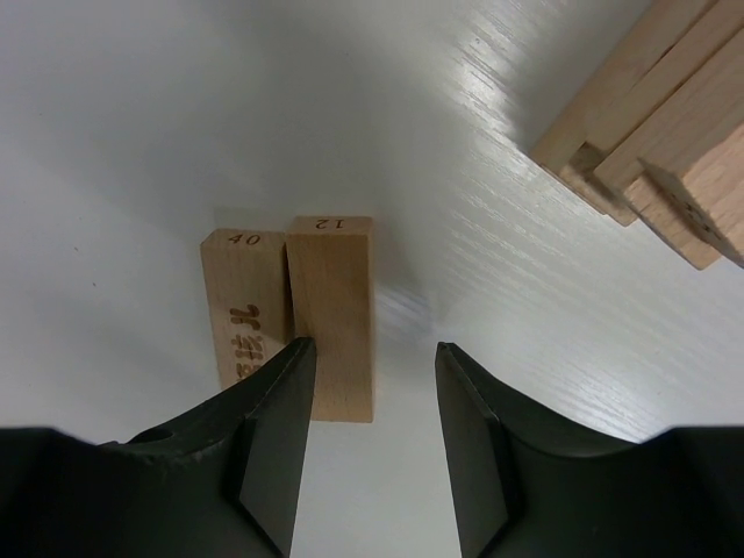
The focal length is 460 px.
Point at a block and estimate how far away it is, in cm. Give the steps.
Pixel: (329, 249)
Edges: (294, 319), (374, 318)
Apparent size = √((374 − 294)² + (319 − 318)²) = 80 px
Real size ≈ 2.5 cm
Depth = focal length × real size ÷ apparent size = 460 × 2.5 ÷ 80 = 14.4 cm
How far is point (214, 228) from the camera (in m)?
0.15
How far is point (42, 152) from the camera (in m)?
0.14
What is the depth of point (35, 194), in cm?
14.4
